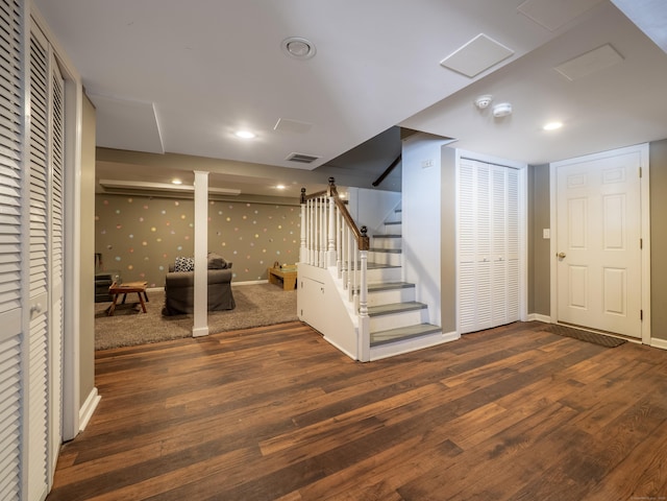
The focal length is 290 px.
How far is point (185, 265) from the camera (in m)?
5.12
